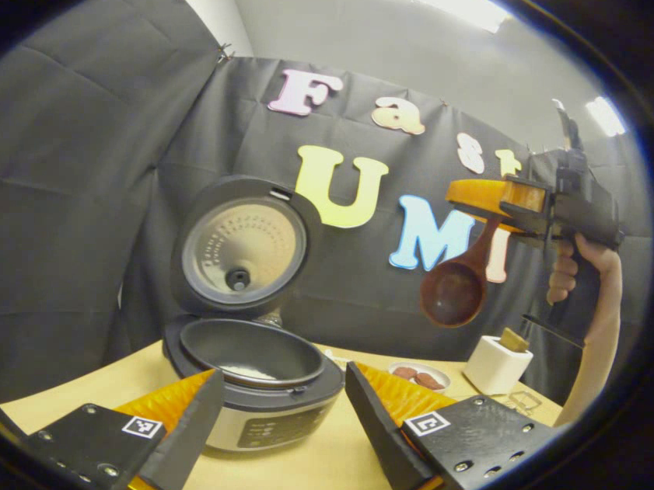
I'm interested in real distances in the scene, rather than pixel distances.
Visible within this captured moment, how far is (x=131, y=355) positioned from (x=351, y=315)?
75.2 centimetres

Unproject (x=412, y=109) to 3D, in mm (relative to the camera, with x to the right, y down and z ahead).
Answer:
(459, -751, 1014)

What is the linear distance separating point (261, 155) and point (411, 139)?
670 mm

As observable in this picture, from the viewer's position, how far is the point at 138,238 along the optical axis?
734 mm

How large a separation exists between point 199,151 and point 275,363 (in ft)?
3.000

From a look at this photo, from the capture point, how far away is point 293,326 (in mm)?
875

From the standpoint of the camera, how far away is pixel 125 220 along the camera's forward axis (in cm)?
64.8

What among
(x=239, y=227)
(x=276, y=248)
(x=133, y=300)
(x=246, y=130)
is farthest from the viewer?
(x=246, y=130)

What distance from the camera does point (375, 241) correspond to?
94.9 cm

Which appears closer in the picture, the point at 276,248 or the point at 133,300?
the point at 276,248

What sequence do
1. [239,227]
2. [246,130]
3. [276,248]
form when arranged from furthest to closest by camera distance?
[246,130], [276,248], [239,227]

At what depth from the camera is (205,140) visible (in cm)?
85.2

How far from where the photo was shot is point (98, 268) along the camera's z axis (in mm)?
539

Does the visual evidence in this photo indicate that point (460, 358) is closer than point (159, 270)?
No

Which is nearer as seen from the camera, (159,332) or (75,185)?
(75,185)

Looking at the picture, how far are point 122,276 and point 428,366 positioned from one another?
1146 millimetres

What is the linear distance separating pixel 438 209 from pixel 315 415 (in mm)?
984

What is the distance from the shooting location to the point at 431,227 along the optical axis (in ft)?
3.221

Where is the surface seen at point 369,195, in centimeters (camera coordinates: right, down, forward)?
(17.3, -22.1, 95.7)

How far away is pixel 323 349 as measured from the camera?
32.08 inches

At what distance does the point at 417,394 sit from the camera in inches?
3.81

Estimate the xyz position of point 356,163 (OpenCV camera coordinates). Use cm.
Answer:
(13.1, -37.6, 96.4)

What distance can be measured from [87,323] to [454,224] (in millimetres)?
1467
